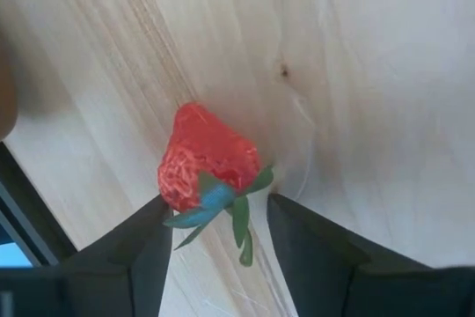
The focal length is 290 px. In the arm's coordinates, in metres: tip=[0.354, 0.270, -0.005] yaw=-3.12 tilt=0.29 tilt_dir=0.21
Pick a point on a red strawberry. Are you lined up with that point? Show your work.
Red strawberry: pixel (209, 149)
Spot straight below the gripper: (231, 201)
Offset right in the picture ~ -0.003 m
Offset up in the picture ~ 0.031 m
Picture right, in the arm's axes = (cos(yaw), sin(yaw)) = (cos(-3.12), sin(-3.12)) = (-1.000, -0.022)
Picture up, in the arm's axes = (-sin(yaw), cos(yaw)) = (0.022, -1.000)
Move = offset right * picture right + offset up * picture up = -0.003 * (-1.000, -0.022) + 0.031 * (0.022, -1.000) = (0.004, -0.031) m
New position = tip + move = (0.354, 0.270) + (0.004, -0.031) = (0.358, 0.239) m
Distance to move = sqrt(0.004**2 + (-0.031)**2) = 0.031 m
Lined up (within 0.02 m)? 0.031 >= 0.02, so no
